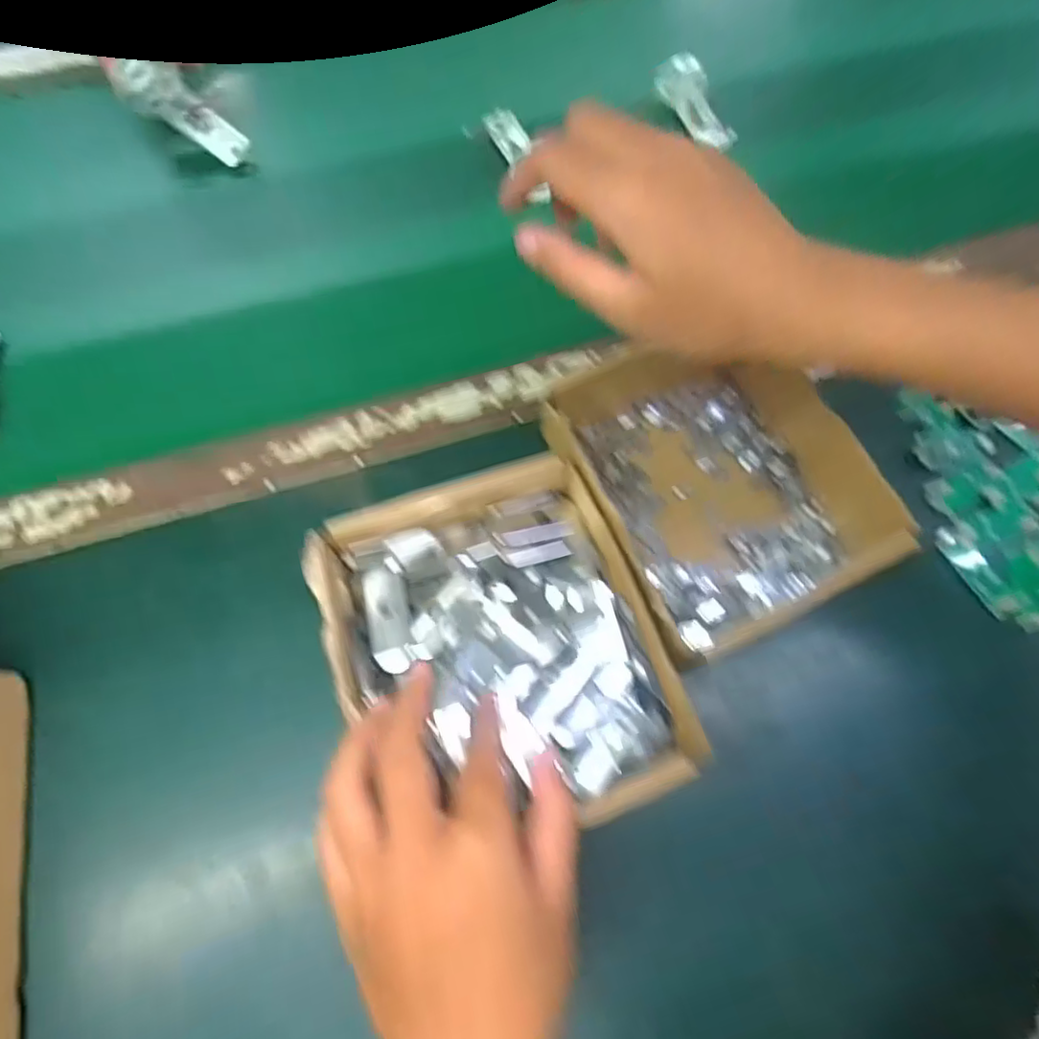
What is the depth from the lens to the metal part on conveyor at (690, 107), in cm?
52.9
